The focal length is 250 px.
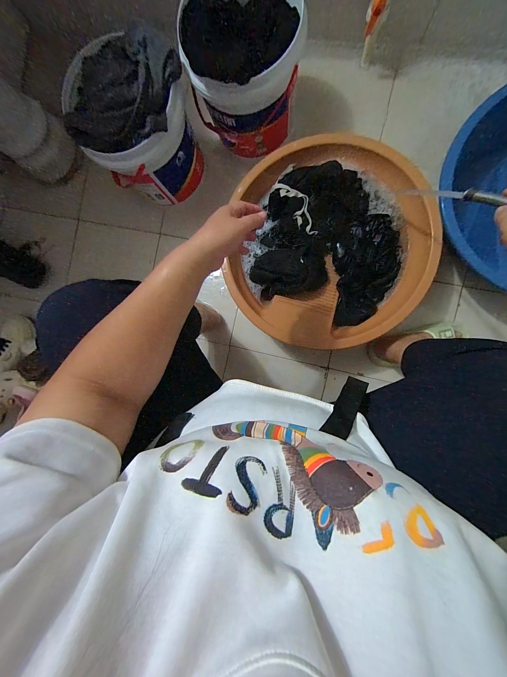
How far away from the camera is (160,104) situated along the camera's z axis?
503 millimetres

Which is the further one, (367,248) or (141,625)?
(367,248)

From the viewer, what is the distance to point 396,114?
707 mm

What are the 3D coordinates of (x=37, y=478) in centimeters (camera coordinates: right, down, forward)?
(-14.3, 9.3, 16.4)

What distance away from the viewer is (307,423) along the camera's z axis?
29.2cm

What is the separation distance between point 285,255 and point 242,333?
26.1 centimetres

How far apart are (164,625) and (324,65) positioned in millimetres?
1146

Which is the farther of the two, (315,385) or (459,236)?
(315,385)

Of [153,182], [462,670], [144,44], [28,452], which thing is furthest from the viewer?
[153,182]

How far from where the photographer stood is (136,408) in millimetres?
286

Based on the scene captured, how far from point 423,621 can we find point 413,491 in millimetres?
77

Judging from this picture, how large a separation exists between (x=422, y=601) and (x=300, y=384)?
0.600 m

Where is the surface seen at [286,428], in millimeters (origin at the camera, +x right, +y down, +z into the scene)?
(35, 95, 259)

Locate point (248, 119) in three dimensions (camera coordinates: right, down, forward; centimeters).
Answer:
(-1.0, -54.7, 61.7)

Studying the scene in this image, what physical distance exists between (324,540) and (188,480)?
0.102 metres

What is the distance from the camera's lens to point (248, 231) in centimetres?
32.3

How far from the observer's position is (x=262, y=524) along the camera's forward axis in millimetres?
166

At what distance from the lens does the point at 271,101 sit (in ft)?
1.814

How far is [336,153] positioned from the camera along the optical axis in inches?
23.78

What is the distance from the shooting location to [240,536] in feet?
0.498

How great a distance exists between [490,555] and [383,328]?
443 mm

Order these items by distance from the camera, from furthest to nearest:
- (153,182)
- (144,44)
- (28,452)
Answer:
(153,182), (144,44), (28,452)

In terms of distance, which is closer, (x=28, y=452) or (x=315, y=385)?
(x=28, y=452)
